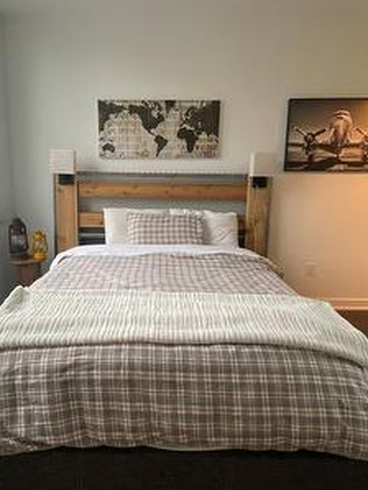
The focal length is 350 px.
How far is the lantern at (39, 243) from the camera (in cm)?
310.9
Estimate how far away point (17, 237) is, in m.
3.02
